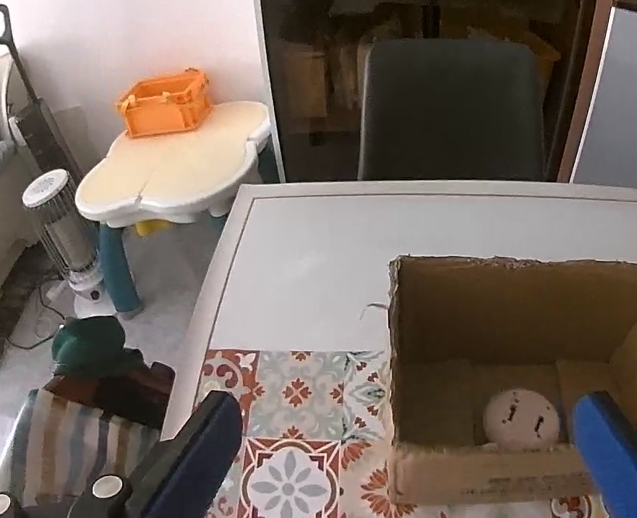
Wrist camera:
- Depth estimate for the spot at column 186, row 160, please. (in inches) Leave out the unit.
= 50.1
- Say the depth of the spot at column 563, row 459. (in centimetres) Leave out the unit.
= 21.6
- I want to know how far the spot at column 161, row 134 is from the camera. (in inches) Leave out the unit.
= 56.0
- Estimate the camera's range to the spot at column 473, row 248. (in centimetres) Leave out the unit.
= 53.9
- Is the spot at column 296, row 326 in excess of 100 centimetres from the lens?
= nope
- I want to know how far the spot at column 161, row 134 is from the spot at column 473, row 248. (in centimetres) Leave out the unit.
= 122.5
